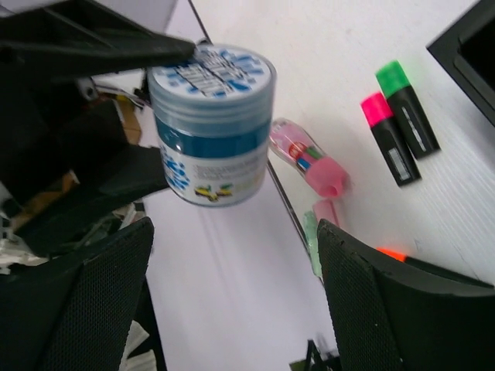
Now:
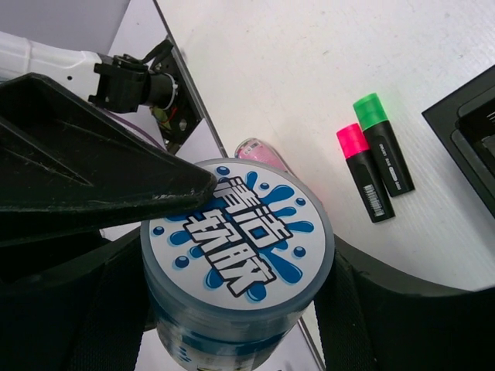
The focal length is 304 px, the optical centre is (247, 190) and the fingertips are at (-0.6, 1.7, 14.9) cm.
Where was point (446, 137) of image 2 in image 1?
[449, 64]
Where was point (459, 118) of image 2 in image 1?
[460, 44]
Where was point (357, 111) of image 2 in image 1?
[380, 80]
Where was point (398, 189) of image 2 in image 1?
[423, 151]
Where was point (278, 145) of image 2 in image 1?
[306, 124]
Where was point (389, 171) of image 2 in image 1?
[413, 133]
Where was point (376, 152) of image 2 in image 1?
[399, 117]
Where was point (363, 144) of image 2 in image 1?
[386, 110]
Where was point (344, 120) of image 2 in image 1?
[368, 92]
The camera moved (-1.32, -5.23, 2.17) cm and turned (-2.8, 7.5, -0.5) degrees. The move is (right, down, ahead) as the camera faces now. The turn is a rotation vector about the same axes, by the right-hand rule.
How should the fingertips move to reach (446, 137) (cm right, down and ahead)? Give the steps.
In image 1: (449, 64)
Lens distortion: small
With the camera's turn undone = (449, 64) rotated by (2.8, -7.5, 0.5) degrees = (400, 58)
Parallax in y = 58 - 137 = -79 px
Pixels from centre = 58 - 190 = -132 px
Depth = (focal length * move down - pixels from centre * move ahead) / parallax = (304 * (-5.23) - (-132) * 2.17) / (-79) = (-1589.92 - (-286.44)) / (-79) = -1303.48 / (-79) = 16.5 cm
Right of the camera = (x - centre x) * depth / focal length = (446 - 247) * 16.5 / 304 = 10.8 cm
Down from the camera = (y - centre y) * depth / focal length = (137 - 190) * 16.5 / 304 = -2.9 cm
Offset = (right, down, depth) - fingertips = (10.8, -2.9, 16.5) - (-0.6, 1.7, 14.9) = (11.4, -4.6, 1.6) cm
Would the fingertips close on that exact spot? no
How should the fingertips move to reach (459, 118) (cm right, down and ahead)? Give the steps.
In image 1: (460, 44)
Lens distortion: small
With the camera's turn undone = (460, 44) rotated by (2.8, -7.5, 0.5) degrees = (411, 39)
Parallax in y = 39 - 118 = -79 px
Pixels from centre = 39 - 190 = -151 px
Depth = (focal length * move down - pixels from centre * move ahead) / parallax = (304 * (-5.23) - (-151) * 2.17) / (-79) = (-1589.92 - (-327.67)) / (-79) = -1262.25 / (-79) = 16.0 cm
Right of the camera ≈ 11.4 cm
Down from the camera ≈ -3.8 cm
Offset = (right, down, depth) - fingertips = (11.4, -3.8, 16.0) - (-0.6, 1.7, 14.9) = (12.0, -5.5, 1.1) cm
Would the fingertips close on that exact spot? no
